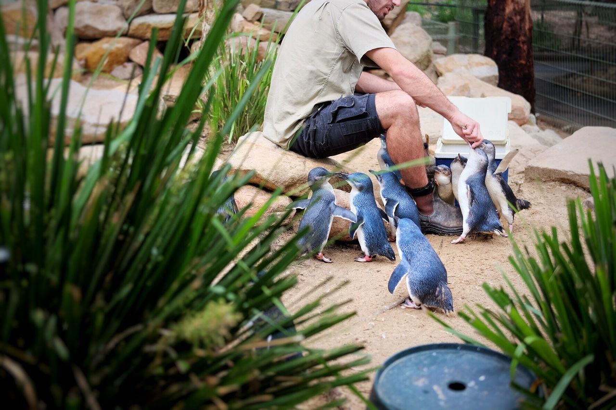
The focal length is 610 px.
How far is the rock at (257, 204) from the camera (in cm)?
345.5
